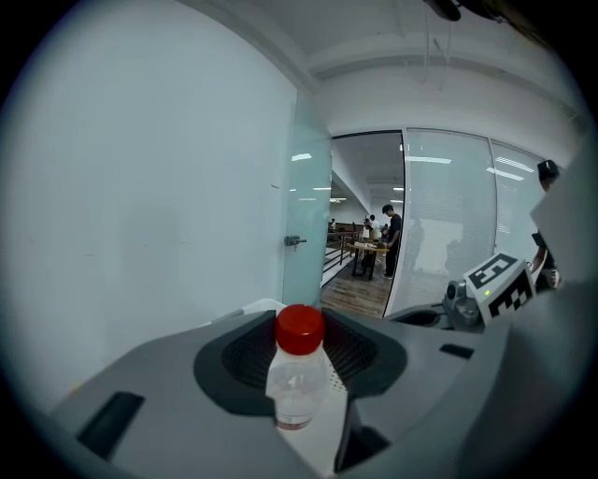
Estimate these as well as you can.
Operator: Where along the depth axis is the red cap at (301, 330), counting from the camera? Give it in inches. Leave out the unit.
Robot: 3.2
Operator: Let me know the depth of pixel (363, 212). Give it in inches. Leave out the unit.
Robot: 151.0
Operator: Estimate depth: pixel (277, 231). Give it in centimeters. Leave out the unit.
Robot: 110.3
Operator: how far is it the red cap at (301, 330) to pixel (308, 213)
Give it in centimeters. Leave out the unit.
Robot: 129.3
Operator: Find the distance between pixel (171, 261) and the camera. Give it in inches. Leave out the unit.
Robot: 19.8
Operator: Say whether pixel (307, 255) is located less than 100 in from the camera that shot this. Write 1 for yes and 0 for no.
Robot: 1
